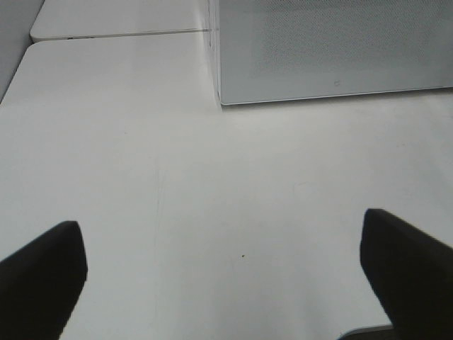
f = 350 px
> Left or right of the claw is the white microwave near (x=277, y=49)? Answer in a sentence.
To reach the white microwave near (x=277, y=49), the hand has to go right.
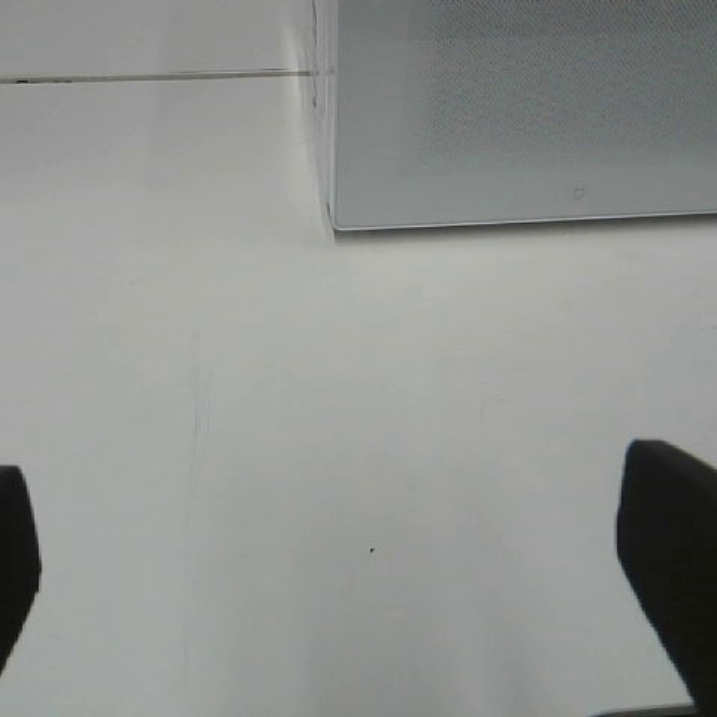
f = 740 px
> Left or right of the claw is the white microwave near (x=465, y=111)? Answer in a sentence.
To reach the white microwave near (x=465, y=111), the hand has to go right.
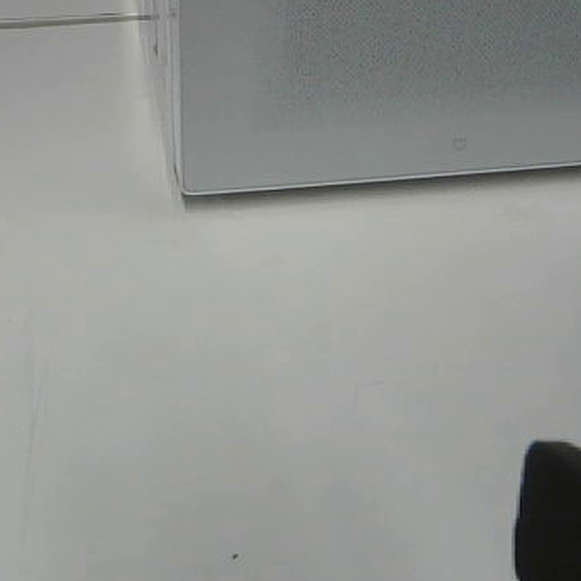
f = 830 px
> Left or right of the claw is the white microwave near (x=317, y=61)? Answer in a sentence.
To reach the white microwave near (x=317, y=61), the hand has to go right.
